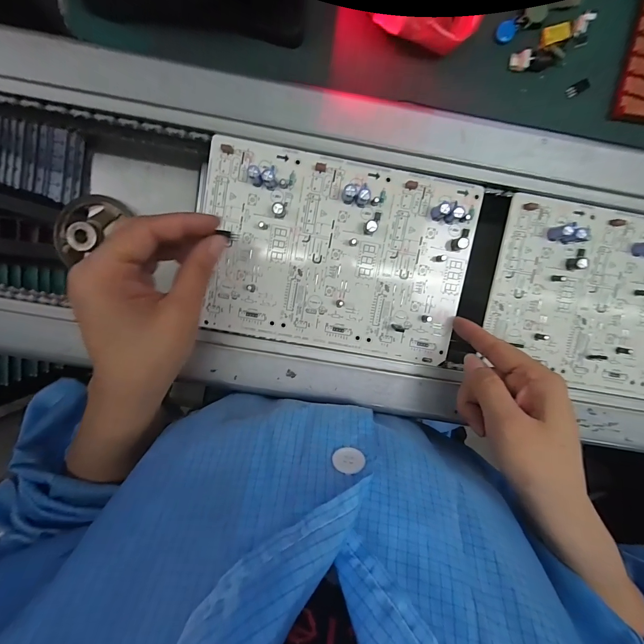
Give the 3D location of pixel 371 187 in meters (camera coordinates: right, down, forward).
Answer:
(0.042, -0.112, 0.273)

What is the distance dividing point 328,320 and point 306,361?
0.040m

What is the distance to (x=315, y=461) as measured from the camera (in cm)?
20.0

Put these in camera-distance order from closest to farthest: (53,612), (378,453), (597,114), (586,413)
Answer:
1. (53,612)
2. (378,453)
3. (597,114)
4. (586,413)

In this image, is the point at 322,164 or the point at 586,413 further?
the point at 586,413

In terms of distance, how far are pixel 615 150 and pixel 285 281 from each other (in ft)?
0.928

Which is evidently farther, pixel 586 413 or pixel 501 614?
pixel 586 413

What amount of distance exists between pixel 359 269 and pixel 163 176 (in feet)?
0.859

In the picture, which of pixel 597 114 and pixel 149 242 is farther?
pixel 597 114

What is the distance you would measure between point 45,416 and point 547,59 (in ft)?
1.562

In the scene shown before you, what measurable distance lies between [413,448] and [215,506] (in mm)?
133

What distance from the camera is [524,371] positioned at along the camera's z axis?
22.4cm

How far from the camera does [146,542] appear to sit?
16.9cm

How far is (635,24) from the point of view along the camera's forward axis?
246 millimetres

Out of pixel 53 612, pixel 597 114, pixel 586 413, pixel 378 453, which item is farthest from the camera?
pixel 586 413

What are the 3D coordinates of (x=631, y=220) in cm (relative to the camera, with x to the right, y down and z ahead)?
(26.1, -8.6, 27.6)

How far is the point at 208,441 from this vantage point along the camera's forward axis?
216 mm

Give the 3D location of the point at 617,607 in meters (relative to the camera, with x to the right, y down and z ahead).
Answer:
(0.193, 0.187, 0.214)

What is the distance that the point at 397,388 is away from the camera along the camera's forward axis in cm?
28.4

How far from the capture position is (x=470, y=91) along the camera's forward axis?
0.265 metres

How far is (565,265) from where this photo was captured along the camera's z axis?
0.928 feet

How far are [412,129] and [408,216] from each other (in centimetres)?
6.8

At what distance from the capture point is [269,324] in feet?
0.942
